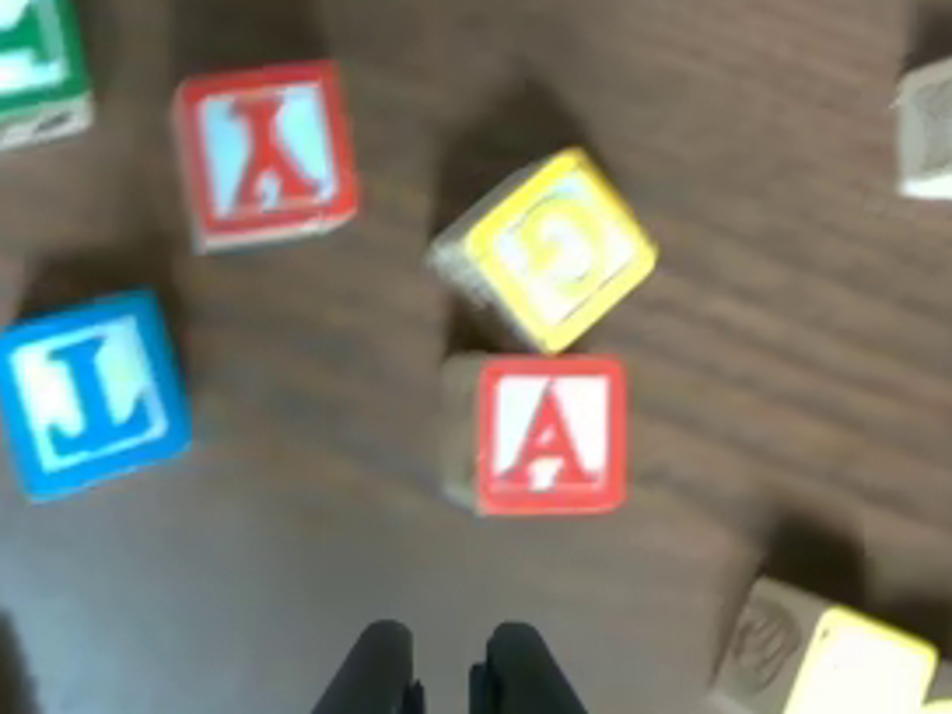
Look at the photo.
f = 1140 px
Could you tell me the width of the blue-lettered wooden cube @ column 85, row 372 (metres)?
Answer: ~0.031 metres.
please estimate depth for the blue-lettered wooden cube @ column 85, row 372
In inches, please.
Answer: ~8.0 inches.
